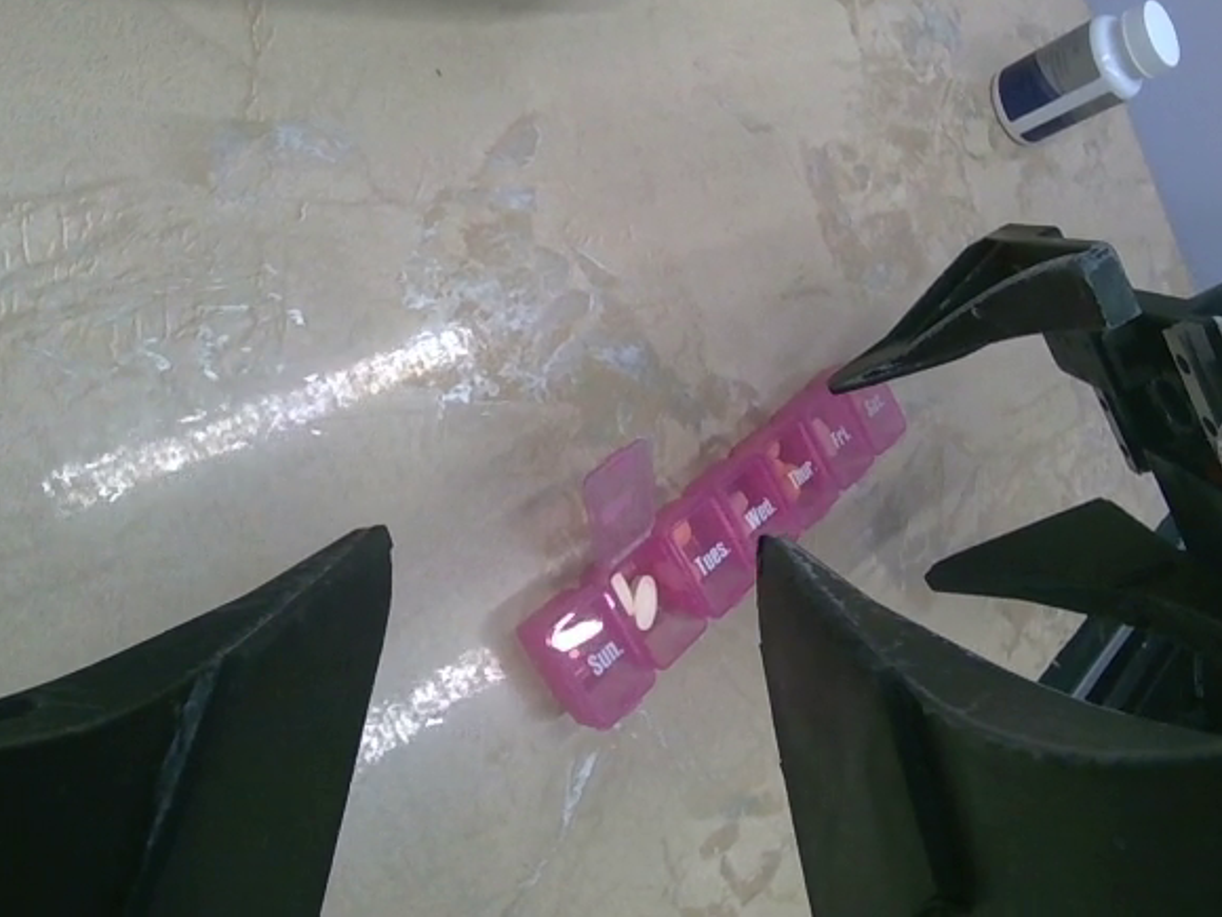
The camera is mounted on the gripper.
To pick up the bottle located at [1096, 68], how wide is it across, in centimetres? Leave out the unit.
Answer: 5.0
